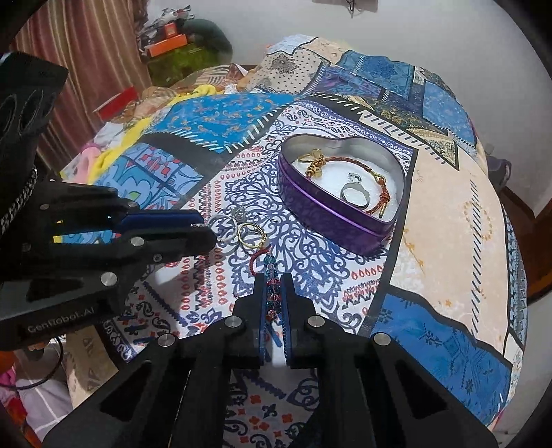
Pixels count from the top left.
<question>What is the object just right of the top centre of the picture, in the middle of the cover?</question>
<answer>It is an open purple heart-shaped tin with a few pieces of jewellery inside.</answer>
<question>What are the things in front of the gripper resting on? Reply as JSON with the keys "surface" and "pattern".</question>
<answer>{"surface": "fabric cover", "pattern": "patchwork"}</answer>
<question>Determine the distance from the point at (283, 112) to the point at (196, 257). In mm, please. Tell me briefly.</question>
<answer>Straight line: 197 millimeters.</answer>
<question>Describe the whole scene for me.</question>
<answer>A black gripper reaches in from the left and bottom over a patchwork cover in blue, cream and dark prints. Some jewellery lies on the fabric near the gripper, and a purple container beside it holds more pieces. Behind it are crumpled cloths, a brownish curtain and a pale wall.</answer>
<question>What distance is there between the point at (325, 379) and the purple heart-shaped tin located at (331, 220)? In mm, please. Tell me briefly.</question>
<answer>Straight line: 94 millimeters.</answer>
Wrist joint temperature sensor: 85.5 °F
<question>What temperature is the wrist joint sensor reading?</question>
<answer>85.5 °F</answer>
